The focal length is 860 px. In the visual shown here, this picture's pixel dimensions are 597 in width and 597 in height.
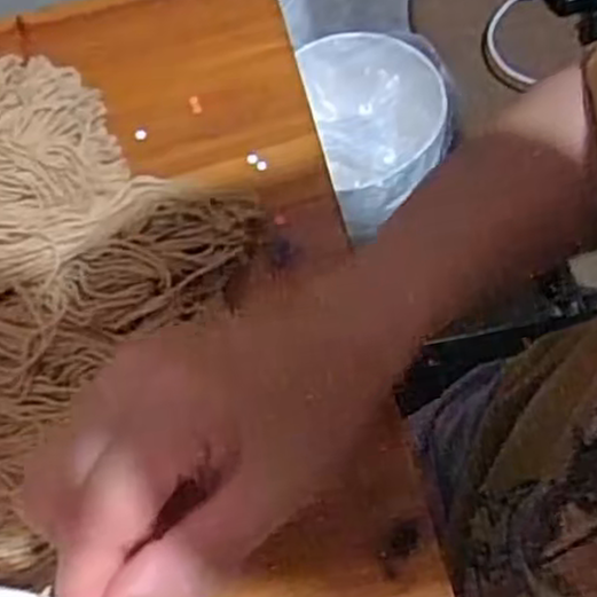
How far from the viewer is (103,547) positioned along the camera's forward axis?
0.745 ft

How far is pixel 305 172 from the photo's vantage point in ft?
1.456

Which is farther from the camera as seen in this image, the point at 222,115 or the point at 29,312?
the point at 222,115

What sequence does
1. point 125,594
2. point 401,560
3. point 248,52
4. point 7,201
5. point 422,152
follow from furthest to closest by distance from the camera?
point 422,152 → point 248,52 → point 7,201 → point 401,560 → point 125,594

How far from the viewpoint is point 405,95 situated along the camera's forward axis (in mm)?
791

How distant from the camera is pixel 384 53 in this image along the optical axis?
2.619 feet

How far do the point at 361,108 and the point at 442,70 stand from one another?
0.268 ft

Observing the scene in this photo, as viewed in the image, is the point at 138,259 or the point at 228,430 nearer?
the point at 228,430

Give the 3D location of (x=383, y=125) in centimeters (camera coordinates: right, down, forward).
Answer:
(7.8, -15.9, 78.5)

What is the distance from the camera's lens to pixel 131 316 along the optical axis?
0.387m

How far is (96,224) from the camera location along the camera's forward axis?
0.398 m

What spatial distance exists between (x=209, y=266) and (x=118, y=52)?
0.529 feet

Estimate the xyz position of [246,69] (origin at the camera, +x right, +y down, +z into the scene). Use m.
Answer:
(-0.028, -0.126, 0.471)

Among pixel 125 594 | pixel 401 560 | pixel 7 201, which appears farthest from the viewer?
pixel 7 201

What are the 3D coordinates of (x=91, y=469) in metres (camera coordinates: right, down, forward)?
(-0.056, 0.046, 0.237)

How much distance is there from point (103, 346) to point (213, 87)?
0.163 metres

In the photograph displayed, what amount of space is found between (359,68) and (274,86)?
38.1 cm

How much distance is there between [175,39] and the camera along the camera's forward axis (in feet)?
1.590

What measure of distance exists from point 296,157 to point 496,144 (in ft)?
0.381

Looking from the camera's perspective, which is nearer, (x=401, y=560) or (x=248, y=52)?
(x=401, y=560)

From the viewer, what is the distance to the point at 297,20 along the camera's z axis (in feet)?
2.844

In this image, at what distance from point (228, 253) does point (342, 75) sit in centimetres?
47.2

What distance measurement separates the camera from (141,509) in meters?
0.233
